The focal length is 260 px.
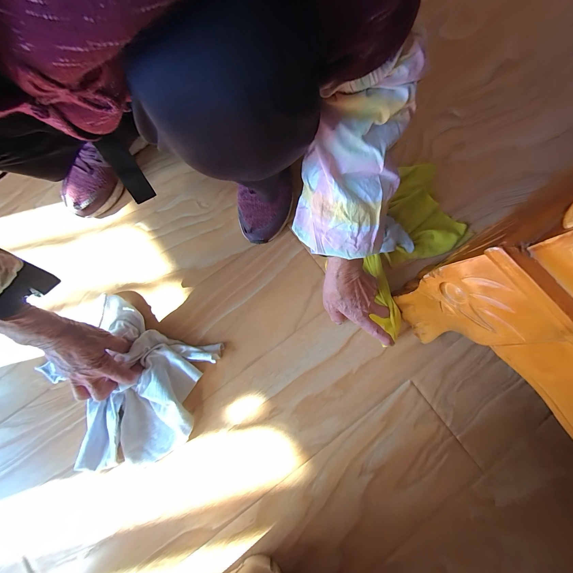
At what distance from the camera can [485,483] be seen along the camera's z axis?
38.8 cm

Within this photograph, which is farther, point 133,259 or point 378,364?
point 133,259

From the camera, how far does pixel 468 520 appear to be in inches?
14.94

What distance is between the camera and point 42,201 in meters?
0.495

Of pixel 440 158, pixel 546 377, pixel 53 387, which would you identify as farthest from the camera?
pixel 440 158

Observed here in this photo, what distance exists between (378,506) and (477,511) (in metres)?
0.146

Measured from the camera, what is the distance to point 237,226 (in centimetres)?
46.9

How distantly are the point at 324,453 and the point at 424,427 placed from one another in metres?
0.160

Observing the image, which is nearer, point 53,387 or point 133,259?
point 53,387

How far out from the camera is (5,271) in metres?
0.259

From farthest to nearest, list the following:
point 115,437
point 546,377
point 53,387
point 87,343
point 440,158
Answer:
point 440,158, point 53,387, point 115,437, point 87,343, point 546,377

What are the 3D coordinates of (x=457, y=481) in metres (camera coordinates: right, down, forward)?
(0.257, 0.293, 0.388)

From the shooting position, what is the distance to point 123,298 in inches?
17.37

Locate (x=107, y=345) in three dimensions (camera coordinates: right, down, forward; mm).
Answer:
(-251, 83, 364)

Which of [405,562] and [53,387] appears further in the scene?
[53,387]

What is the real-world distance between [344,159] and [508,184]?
16.02 inches

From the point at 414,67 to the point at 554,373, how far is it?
0.270 metres

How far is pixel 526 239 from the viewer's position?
18.7cm

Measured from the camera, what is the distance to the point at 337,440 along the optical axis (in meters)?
0.403

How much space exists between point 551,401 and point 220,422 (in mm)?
403

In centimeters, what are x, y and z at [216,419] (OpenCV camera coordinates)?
(-11.2, 21.2, 41.2)

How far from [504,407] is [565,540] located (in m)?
0.184

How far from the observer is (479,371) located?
416 millimetres
